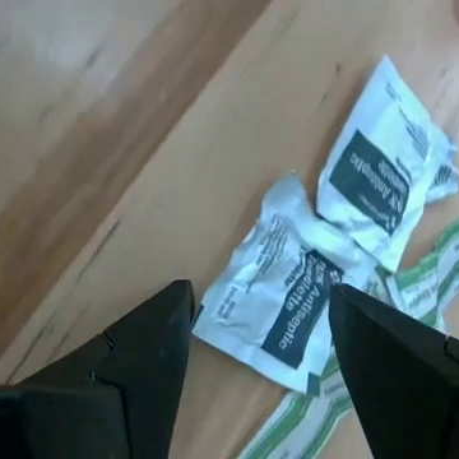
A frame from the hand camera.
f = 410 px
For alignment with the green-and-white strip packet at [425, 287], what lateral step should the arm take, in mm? 70 millimetres right
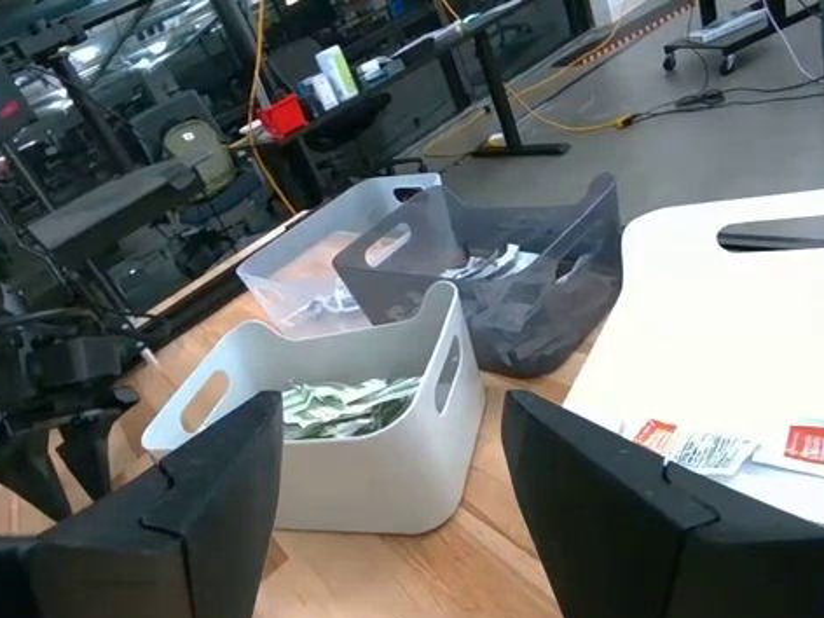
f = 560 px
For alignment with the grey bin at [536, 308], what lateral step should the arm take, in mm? 109 millimetres right
